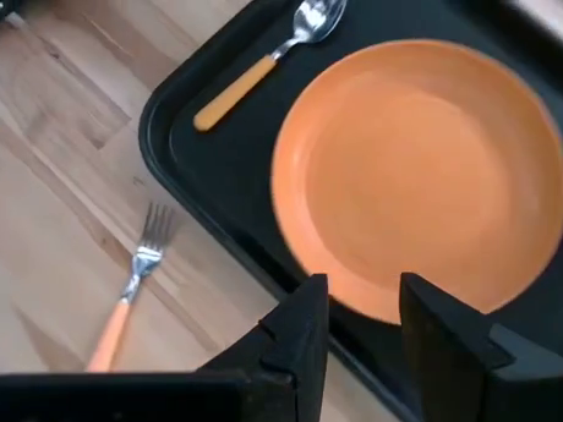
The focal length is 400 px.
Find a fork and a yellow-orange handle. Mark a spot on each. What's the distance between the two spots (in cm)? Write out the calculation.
Fork: pixel (158, 224), depth ≈ 36.8 cm
Yellow-orange handle: pixel (218, 108), depth ≈ 37.7 cm
Gap across the image ≈ 12.3 cm
Depth gap = 37.7 − 36.8 = 0.9 cm
Distance = √(gap across the image² + depth gap²) = √(12.3² + 0.9²) = 12.3 cm
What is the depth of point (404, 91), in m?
0.379
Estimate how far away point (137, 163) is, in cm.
37.8
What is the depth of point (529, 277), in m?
0.319
